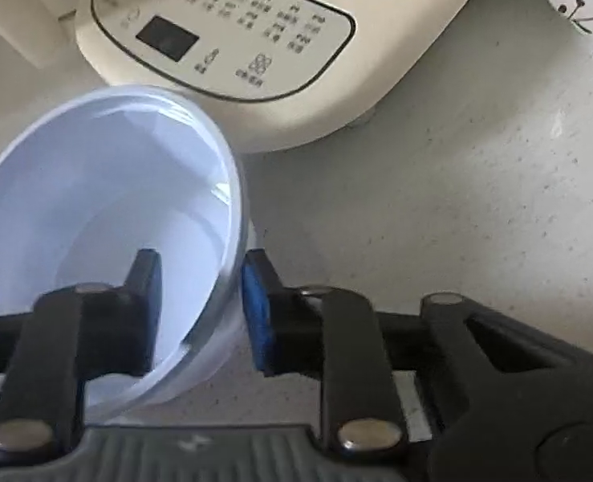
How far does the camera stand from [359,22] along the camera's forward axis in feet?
0.62

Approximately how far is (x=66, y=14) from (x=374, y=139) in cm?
18.0

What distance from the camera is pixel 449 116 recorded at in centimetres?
20.5

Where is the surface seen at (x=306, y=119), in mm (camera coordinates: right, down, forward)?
(4, -38, 185)

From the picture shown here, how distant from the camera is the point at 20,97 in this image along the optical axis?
0.957ft

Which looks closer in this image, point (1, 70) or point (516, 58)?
point (516, 58)

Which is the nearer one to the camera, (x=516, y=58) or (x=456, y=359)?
(x=456, y=359)

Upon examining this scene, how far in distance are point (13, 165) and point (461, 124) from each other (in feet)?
0.51

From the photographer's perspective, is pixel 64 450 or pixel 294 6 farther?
pixel 294 6

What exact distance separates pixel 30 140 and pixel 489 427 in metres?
0.17

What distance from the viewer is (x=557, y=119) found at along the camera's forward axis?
191 mm

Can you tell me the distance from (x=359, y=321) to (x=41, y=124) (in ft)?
0.44

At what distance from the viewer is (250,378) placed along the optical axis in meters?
0.19

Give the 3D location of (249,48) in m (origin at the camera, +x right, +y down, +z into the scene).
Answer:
(-0.016, -0.067, 0.201)

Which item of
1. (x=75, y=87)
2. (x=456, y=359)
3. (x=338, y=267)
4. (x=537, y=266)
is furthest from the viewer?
(x=75, y=87)

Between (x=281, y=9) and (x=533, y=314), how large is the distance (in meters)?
0.14

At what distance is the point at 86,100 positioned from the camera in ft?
0.57

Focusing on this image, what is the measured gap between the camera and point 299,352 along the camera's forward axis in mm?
100

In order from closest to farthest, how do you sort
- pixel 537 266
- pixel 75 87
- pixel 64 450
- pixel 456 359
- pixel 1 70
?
pixel 64 450 < pixel 456 359 < pixel 537 266 < pixel 75 87 < pixel 1 70

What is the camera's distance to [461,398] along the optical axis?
0.07 metres

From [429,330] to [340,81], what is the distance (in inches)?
4.43

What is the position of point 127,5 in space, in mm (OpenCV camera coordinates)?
(-72, -101, 235)

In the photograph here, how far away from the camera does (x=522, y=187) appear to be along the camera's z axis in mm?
187
